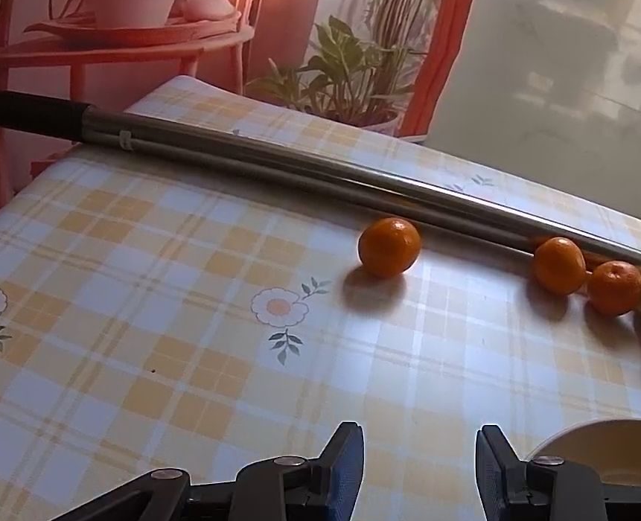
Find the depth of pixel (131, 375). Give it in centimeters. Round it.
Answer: 25
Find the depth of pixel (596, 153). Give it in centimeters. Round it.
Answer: 139
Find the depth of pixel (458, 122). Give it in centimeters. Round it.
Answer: 143
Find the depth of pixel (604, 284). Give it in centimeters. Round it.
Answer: 34
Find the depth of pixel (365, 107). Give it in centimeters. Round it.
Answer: 111
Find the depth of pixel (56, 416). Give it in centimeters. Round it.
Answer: 22
